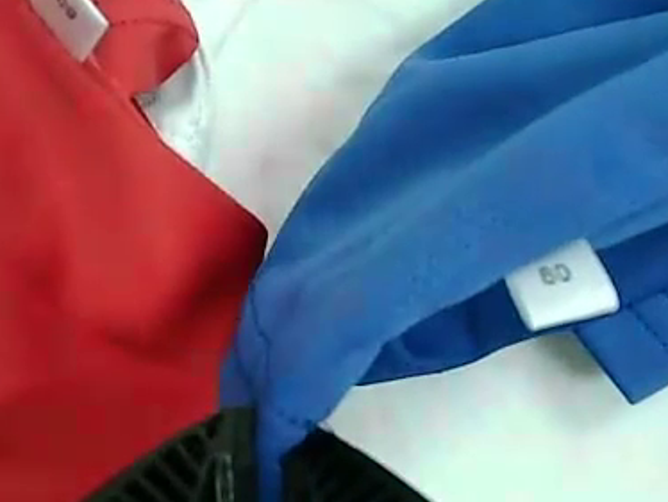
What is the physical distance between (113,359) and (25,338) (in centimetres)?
1.8

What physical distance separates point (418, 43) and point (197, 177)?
6.4cm

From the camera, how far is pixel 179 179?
16.3 cm

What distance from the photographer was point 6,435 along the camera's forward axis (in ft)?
0.53

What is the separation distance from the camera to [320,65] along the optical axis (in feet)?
0.66

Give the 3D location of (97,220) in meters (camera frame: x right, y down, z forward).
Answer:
(-0.047, -0.006, 0.160)

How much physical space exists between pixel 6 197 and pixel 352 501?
0.10 meters

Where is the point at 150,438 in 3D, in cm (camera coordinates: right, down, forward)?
(-4.1, 4.2, 17.7)

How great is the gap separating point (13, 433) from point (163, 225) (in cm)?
5.3

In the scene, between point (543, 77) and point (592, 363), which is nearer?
point (543, 77)

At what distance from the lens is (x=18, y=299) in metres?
0.16

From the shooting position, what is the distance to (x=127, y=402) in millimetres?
173

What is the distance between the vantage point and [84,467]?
17.1 cm

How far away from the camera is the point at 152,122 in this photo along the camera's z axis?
0.646ft

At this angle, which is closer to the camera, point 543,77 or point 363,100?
point 543,77

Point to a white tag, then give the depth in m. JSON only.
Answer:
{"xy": [561, 286], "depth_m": 0.129}

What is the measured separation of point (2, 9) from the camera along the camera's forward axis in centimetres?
15.6

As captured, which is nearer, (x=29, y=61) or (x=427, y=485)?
(x=29, y=61)
